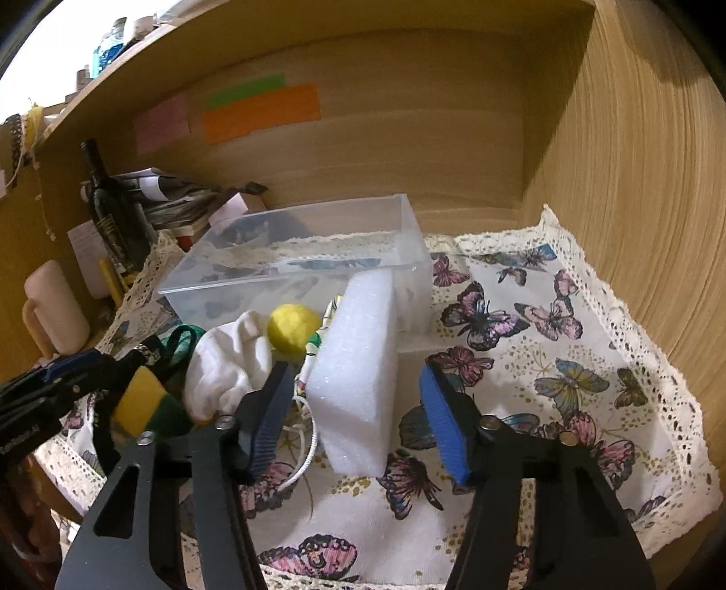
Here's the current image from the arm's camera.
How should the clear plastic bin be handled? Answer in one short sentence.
Grip it gently by the rim so the thin plastic doesn't crack.
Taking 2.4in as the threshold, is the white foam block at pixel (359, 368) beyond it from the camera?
Yes
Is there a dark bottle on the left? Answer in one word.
Yes
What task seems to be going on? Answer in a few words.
Picking up a white foam block
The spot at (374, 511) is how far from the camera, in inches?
Roughly 4.8in
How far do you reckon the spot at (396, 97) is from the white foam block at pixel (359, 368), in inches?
Roughly 15.5in
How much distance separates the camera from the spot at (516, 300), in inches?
Roughly 9.7in
